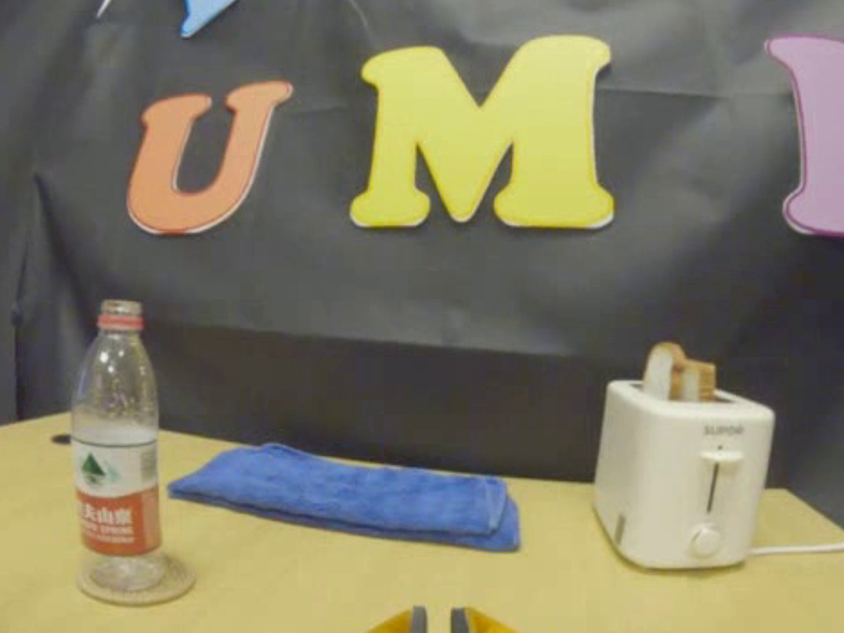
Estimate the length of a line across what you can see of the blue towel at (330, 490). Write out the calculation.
Real size ≈ 34.3 cm
Opposite edges: (198, 470), (517, 519)
Size in the image = √((517 − 198)² + (519 − 470)²) = 323 px
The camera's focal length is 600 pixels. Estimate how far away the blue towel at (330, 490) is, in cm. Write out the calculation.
Depth = focal length × real size / size in the image = 600 × 34.3 / 323 = 63.7 cm
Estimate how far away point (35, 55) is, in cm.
81.3
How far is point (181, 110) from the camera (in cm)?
82.6
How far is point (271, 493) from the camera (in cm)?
58.0
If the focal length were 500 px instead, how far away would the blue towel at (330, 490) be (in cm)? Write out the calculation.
Depth = focal length × real size / size in the image = 500 × 34.3 / 323 = 53.1 cm
